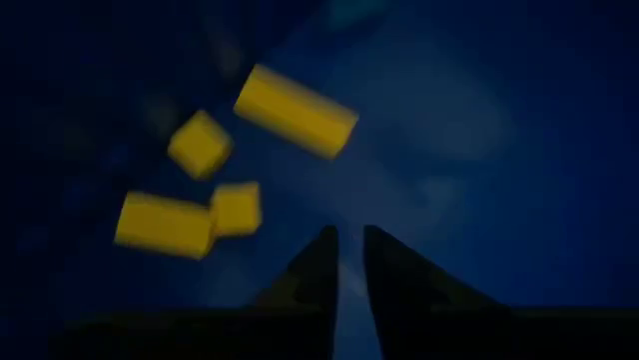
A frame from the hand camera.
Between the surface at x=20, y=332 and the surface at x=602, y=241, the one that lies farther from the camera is the surface at x=602, y=241.
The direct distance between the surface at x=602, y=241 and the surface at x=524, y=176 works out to 83 mm.
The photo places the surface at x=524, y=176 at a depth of 275 mm.
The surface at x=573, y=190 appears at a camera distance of 274 mm.
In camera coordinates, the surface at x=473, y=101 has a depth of 276 mm.
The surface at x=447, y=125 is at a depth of 271 mm.
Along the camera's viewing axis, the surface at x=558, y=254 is 267 mm out.
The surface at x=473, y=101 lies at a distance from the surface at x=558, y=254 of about 146 mm.
